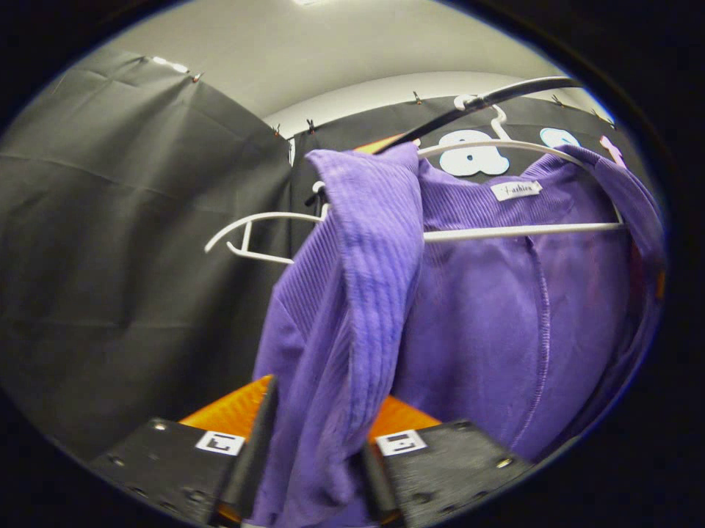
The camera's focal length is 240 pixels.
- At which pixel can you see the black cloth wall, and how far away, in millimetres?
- [122, 242], 334mm
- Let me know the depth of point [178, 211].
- Approximately 485mm.
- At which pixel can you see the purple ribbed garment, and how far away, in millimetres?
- [504, 308], 145mm
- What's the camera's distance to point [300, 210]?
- Depth: 878mm.
